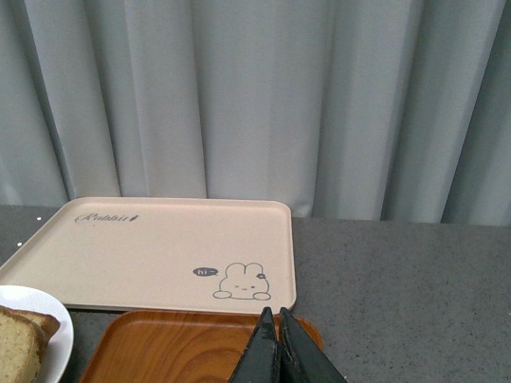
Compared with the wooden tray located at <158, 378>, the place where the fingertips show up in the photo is higher.
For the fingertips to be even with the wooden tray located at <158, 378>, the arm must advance 16.0 centimetres.
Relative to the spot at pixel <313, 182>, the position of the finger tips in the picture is lower.
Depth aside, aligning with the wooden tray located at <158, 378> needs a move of 8.0 centimetres left and 22.6 centimetres down.
